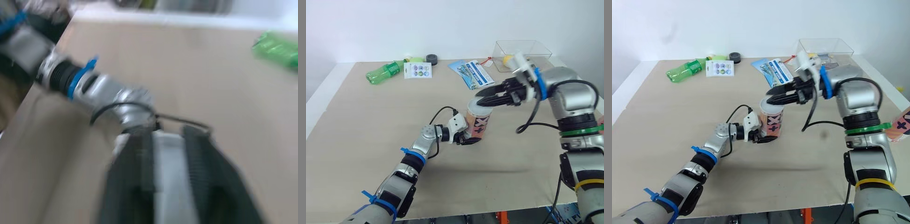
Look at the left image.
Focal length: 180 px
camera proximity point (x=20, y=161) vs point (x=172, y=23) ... point (x=20, y=161)
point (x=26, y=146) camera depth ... 10.5 inches
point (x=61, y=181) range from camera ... 9.3 inches
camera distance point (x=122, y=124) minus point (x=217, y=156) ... 6.4 inches
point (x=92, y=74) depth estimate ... 10.5 inches
